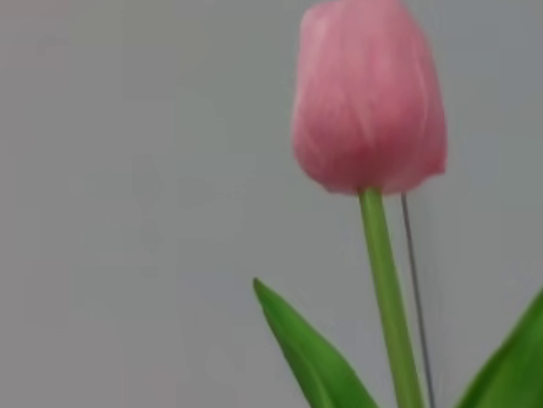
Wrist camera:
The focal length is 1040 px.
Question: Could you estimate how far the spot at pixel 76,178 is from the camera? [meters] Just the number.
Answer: 0.672

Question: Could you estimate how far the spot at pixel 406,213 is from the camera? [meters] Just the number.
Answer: 0.766

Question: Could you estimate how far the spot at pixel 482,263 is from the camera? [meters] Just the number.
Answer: 0.757

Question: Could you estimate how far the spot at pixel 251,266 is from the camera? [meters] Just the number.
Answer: 0.717

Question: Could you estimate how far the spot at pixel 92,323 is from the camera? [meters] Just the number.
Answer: 0.671

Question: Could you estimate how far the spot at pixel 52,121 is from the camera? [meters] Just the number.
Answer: 0.668

